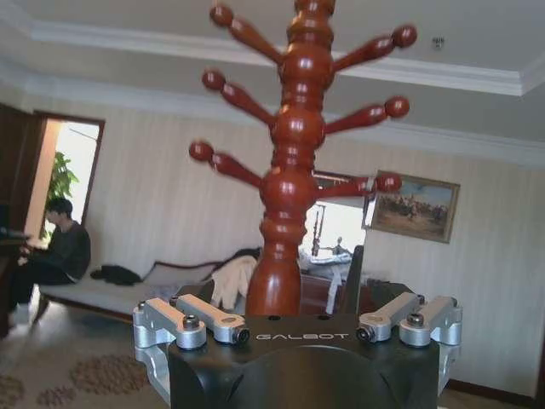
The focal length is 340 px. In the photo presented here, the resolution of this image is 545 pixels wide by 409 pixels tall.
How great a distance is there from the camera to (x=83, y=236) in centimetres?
316.4

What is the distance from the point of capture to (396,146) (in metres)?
3.493

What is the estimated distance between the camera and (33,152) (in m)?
4.052

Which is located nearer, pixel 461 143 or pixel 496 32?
pixel 496 32

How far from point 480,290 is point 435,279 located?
43.8cm

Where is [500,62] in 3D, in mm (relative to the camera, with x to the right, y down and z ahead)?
(1550, -1006, 2283)

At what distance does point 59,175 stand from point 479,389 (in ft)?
17.272

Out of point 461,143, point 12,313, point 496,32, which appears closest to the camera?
point 496,32

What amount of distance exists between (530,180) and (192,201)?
3.491 m

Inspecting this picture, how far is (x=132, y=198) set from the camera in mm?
3831

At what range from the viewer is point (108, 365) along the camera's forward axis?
8.356 feet

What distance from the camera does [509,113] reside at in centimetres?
277.0

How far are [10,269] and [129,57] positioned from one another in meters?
2.077

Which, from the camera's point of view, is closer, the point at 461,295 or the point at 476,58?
the point at 476,58

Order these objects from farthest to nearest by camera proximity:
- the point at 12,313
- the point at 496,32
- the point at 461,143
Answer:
the point at 461,143 > the point at 12,313 > the point at 496,32

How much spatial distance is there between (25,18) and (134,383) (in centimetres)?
314.4

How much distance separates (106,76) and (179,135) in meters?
0.989

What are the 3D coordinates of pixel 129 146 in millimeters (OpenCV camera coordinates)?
(-1692, -721, 3879)

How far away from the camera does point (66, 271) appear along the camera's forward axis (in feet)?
10.041

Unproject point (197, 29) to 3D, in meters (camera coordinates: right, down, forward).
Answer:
(-0.595, -1.397, 2.588)

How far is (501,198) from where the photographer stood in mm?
3332

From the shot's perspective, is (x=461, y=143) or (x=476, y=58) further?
(x=461, y=143)

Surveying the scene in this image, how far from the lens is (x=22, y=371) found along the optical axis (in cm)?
226.7
